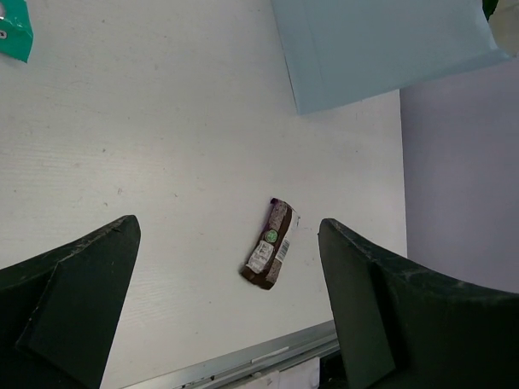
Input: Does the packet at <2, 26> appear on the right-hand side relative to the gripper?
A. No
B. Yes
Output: A.
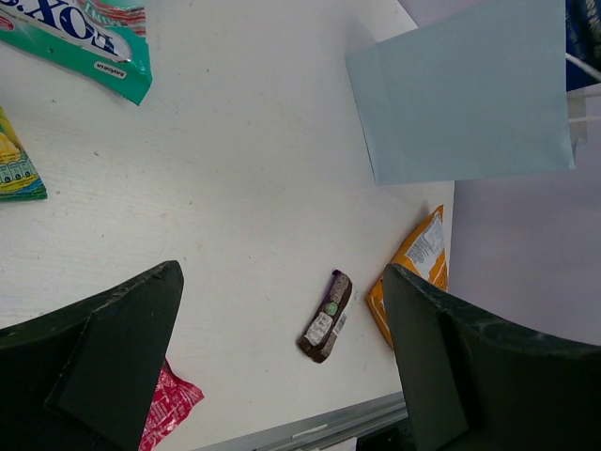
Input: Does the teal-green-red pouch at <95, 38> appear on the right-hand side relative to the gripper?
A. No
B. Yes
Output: A.
